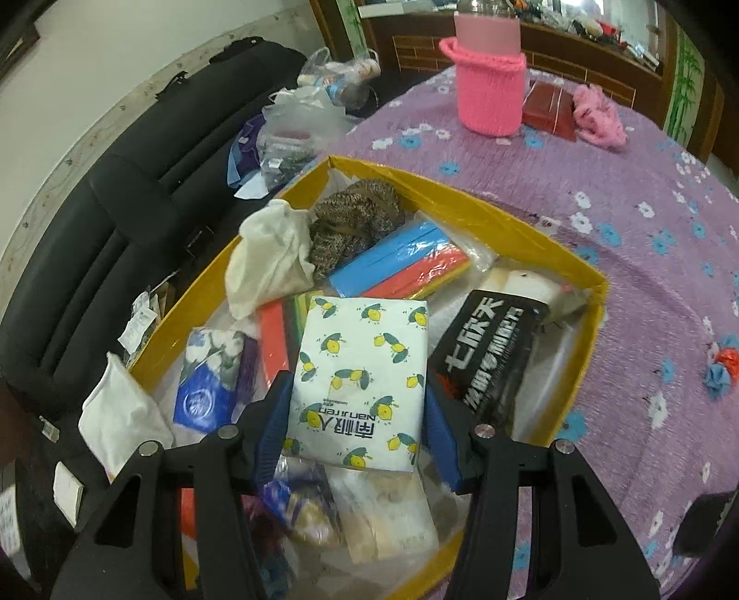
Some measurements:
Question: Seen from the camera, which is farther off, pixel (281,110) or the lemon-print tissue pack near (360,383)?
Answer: pixel (281,110)

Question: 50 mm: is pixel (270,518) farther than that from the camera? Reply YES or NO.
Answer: YES

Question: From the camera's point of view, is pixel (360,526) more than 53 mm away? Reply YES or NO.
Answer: YES

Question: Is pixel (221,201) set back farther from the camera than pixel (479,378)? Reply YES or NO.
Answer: YES

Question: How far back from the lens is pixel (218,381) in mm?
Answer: 161 mm

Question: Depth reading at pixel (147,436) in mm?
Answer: 149 mm

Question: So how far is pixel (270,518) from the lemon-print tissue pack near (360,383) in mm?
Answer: 88 mm

